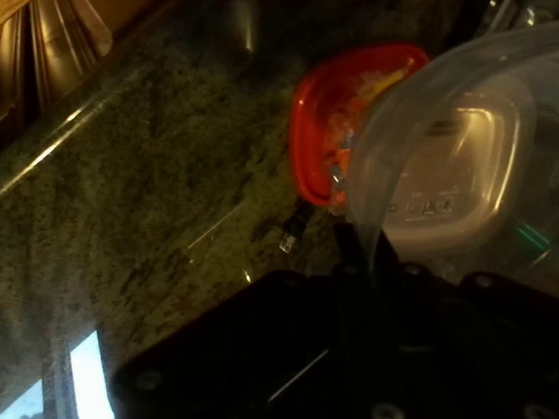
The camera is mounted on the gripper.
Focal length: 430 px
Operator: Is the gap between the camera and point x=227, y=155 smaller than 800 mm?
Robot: Yes.
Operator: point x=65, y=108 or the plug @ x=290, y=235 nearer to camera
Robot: Point x=65, y=108.
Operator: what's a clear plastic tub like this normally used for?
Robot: it's normally used for storing food or other small items.
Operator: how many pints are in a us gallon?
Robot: 8 pints
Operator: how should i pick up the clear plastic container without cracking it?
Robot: grip the rim gently
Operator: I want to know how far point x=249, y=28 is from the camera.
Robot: 331 mm.
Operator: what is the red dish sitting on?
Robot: it's sitting on a dark, mottled stone-look countertop.
